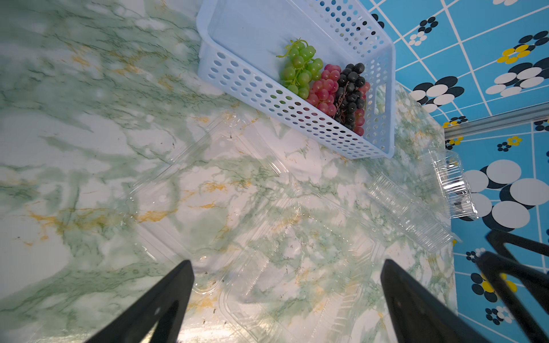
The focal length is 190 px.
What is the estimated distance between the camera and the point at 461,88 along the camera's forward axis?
603 mm

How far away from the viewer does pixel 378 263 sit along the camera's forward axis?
0.41 meters

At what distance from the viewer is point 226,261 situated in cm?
24.2

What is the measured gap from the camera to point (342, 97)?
35.2 centimetres

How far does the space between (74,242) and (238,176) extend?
16.5 cm

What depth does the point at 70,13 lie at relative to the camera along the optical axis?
0.20 m

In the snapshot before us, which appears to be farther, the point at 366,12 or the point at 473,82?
the point at 473,82

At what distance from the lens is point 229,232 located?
0.25m

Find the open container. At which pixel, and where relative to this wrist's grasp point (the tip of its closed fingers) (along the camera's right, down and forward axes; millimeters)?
[226,189], offset (-76, -15, 160)

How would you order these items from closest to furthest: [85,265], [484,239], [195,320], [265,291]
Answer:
[85,265], [195,320], [265,291], [484,239]

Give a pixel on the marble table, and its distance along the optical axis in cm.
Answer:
(59, 148), 17.7 cm

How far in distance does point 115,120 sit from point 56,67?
2.46 inches

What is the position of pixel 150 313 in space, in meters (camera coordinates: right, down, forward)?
(-0.049, 0.053, 0.071)

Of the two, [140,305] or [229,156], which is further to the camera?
[229,156]

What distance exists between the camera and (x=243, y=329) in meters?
0.24

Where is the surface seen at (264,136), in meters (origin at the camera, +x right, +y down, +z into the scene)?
(-0.030, -0.037, 0.299)

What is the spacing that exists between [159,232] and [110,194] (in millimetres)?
58

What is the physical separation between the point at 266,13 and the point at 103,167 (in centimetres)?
32.5

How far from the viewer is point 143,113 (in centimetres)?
21.6
